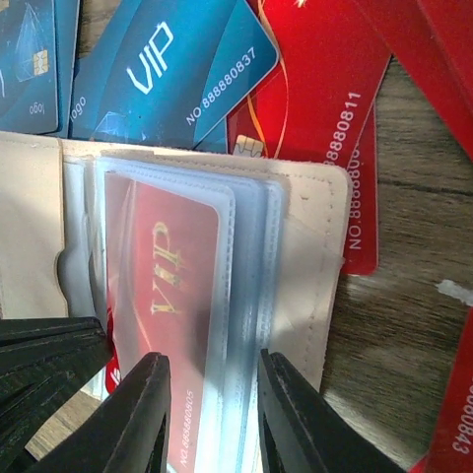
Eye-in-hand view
**If you stood in front of the camera looking at it, would the red credit card at (361,243) be on your right?
(1) yes
(2) no**
2

**Sorting the red credit card at (361,243) and the red VIP card at (308,108) by pixel row counted from the top, smallest first, which ends up first in the list: the red VIP card at (308,108) or the red credit card at (361,243)?
(1) the red VIP card
(2) the red credit card**
1

**Scanning sideways across the image, starting from which edge, right or left, would the red credit card at (361,243) turn up later?
(1) right
(2) left**
2

